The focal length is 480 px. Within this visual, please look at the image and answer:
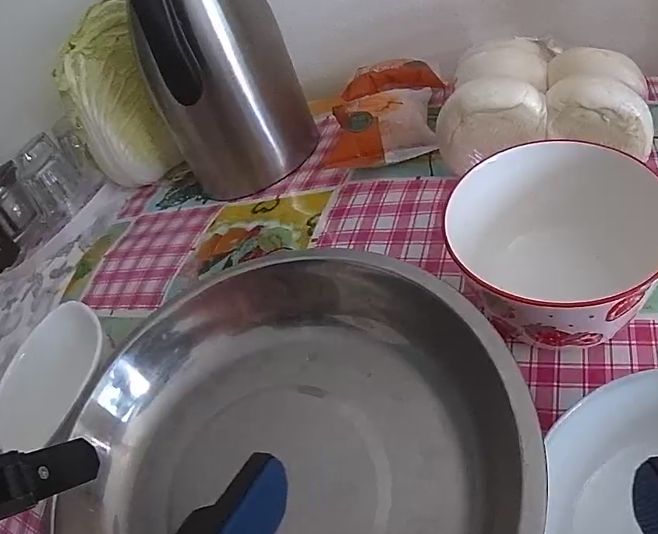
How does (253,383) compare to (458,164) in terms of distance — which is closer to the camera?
(253,383)

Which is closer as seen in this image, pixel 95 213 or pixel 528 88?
pixel 528 88

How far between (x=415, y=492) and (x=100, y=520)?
16.4cm

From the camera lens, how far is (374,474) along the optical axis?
7.22 inches

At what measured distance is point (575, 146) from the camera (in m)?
0.230

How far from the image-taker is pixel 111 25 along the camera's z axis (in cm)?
39.5

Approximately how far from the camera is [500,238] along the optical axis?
260 mm

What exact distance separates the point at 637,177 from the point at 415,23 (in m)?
0.350

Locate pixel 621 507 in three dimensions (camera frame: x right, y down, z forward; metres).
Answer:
(0.107, 0.091, 0.139)

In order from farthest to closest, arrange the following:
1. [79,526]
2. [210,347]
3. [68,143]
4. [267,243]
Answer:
[68,143] → [267,243] → [210,347] → [79,526]

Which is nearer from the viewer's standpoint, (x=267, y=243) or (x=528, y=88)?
(x=528, y=88)

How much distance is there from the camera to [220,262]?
0.373 m

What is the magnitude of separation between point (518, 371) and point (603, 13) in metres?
0.431

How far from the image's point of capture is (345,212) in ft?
1.169

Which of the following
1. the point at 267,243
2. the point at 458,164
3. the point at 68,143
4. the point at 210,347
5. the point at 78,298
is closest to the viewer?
the point at 210,347

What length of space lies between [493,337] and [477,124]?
6.80 inches

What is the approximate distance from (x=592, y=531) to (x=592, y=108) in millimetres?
242

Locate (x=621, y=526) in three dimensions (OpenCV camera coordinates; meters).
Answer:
(0.106, 0.098, 0.135)

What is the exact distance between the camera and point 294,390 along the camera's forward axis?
22.8 cm

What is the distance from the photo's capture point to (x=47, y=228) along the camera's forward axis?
0.562 meters

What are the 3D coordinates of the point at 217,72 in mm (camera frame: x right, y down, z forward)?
(-96, -156, 359)

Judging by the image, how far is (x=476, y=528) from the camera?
14.5 centimetres

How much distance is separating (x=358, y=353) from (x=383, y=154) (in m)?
0.193
